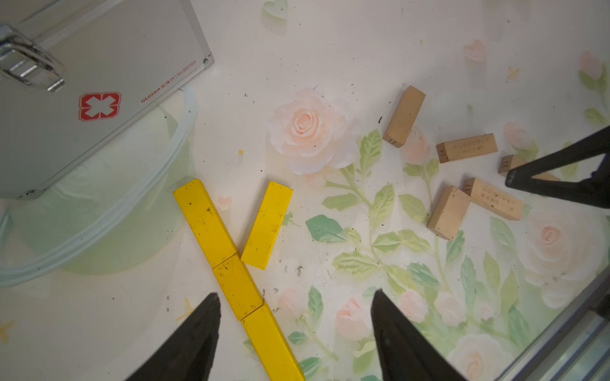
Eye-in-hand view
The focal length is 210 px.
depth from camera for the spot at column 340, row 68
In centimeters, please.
29 cm
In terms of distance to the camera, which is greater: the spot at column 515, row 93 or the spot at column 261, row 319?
The spot at column 515, row 93
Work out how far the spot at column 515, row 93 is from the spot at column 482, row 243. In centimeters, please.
22 cm
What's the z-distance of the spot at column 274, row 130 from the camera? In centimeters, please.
27 cm
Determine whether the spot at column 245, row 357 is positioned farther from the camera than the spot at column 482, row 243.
No
